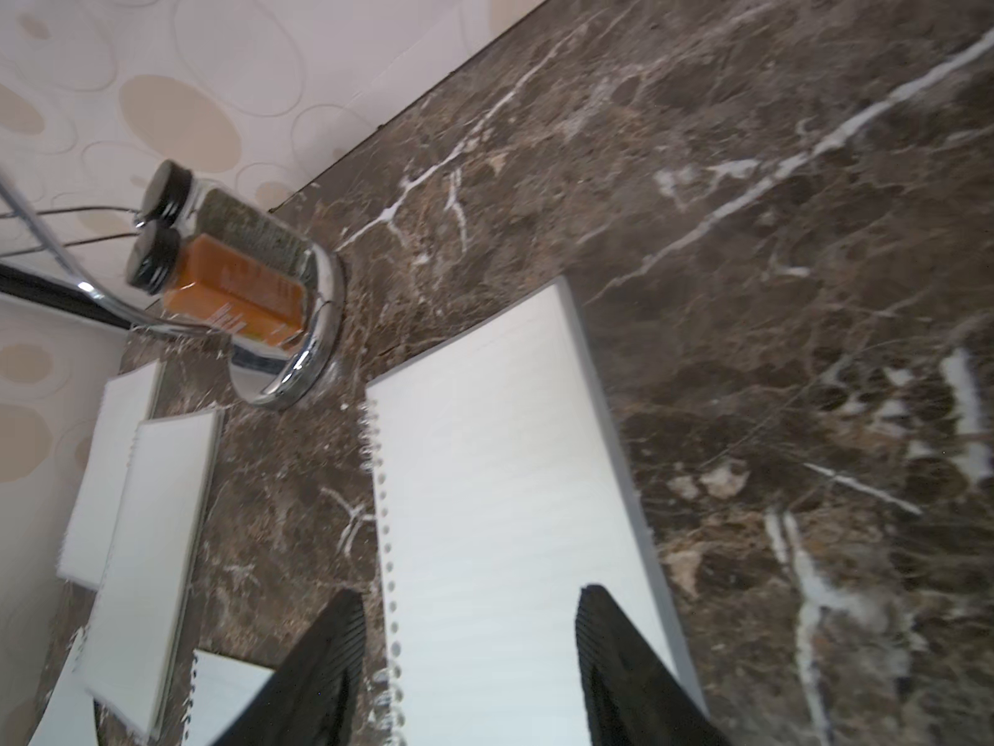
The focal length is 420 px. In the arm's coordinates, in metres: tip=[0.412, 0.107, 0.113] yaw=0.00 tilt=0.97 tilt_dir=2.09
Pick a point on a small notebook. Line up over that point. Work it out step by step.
Small notebook: at (511, 519)
Spot straight below the gripper: (617, 573)
Offset right in the image ≈ -0.049 m
Offset up in the image ≈ 0.020 m
Image right, in the arm's axes = (cos(yaw), sin(yaw)) = (cos(0.00), sin(0.00)) = (1.000, 0.000)
Image up, in the arm's axes = (-sin(yaw), cos(yaw)) = (0.000, 1.000)
Move = offset right × image right + offset up × image up = -0.049 × (1.000, 0.000) + 0.020 × (0.000, 1.000) = (-0.049, 0.020) m
New position = tip + move = (0.412, 0.107) + (-0.049, 0.020) = (0.363, 0.127) m
Distance to move = √((-0.049)² + 0.020²) = 0.053 m
Already lined up (within 0.02 m)? 0.053 ≥ 0.02, so no
